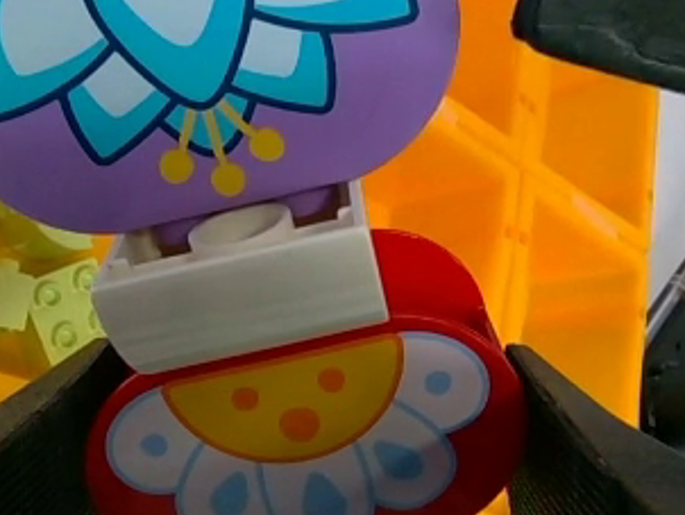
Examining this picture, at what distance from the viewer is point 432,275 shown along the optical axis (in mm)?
144

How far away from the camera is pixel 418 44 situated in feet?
0.34

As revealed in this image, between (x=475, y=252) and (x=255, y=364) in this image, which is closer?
(x=255, y=364)

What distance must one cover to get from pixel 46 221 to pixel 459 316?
67 millimetres

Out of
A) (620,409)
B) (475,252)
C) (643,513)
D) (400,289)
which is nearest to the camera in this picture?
(643,513)

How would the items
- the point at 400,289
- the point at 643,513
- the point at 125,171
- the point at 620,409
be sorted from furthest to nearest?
the point at 620,409 > the point at 400,289 > the point at 125,171 > the point at 643,513

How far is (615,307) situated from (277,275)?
0.42m

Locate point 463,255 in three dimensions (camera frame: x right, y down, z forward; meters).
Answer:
(0.057, -0.001, 0.419)

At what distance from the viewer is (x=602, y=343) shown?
48.8cm

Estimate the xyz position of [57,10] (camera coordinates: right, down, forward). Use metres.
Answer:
(-0.031, -0.027, 0.097)

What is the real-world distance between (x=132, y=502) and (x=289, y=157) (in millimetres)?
53

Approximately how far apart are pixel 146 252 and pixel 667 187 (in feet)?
2.12

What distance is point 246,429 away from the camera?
11.7cm

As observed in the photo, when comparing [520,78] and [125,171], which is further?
[520,78]

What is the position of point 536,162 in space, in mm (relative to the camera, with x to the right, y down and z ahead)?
(95, -47, 434)

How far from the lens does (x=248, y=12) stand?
0.10 m

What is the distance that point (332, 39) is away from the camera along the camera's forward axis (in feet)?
0.33

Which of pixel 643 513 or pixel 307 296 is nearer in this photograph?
pixel 643 513

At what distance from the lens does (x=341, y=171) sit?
10.6 centimetres

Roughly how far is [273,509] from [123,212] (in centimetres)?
4.6

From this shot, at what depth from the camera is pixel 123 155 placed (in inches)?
4.00

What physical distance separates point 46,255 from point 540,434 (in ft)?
0.79

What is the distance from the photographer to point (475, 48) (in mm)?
465
